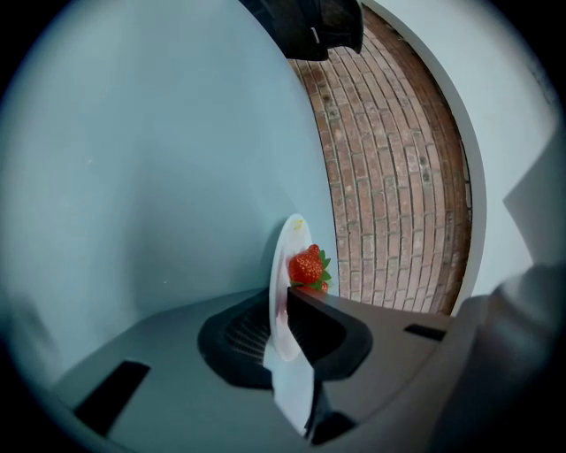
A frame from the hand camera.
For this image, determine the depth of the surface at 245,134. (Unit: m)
0.105 m

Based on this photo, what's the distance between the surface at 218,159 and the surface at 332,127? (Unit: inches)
24.7 in

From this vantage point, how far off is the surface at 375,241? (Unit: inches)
20.1 in

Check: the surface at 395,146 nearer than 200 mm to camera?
no

